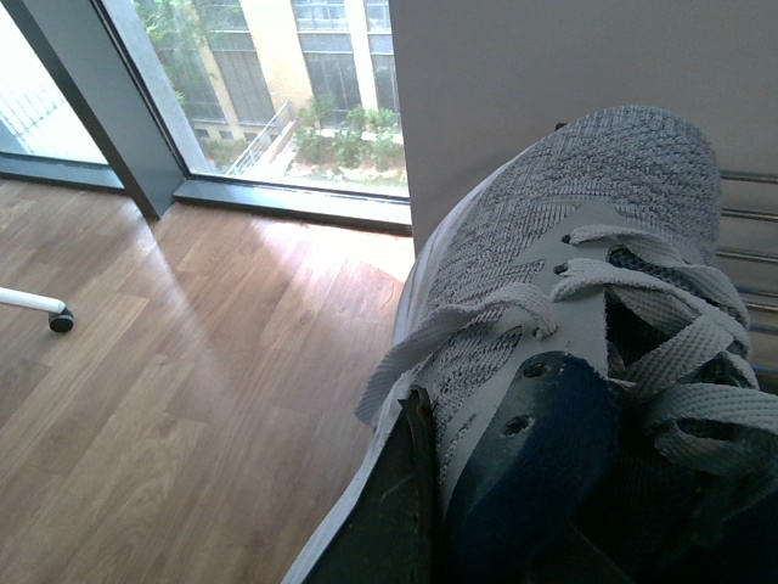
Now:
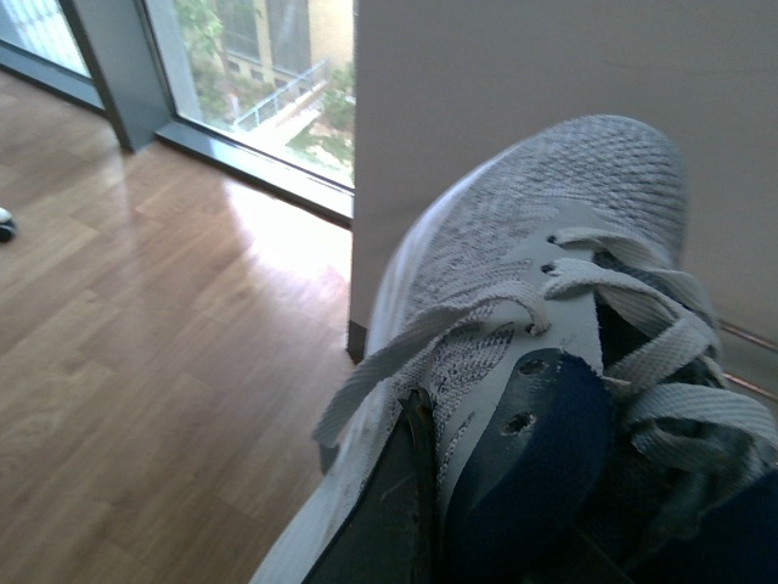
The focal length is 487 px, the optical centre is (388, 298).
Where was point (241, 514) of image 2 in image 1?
hidden
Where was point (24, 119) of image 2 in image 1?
[50, 220]
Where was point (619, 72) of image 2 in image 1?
out of view
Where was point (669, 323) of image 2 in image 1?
on the gripper
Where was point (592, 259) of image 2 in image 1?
on the gripper
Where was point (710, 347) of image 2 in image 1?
on the gripper
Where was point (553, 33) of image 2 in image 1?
out of view
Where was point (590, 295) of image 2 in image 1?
on the gripper
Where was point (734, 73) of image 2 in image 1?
out of view
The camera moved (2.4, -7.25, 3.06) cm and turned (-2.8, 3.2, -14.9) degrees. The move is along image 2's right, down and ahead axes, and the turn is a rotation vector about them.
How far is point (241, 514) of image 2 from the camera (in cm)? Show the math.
Match in image 1: hidden, so can't triangulate
Depth: about 79.6 cm
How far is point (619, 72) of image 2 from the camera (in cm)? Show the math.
Match in image 1: out of view, so can't triangulate
Depth: about 39.0 cm
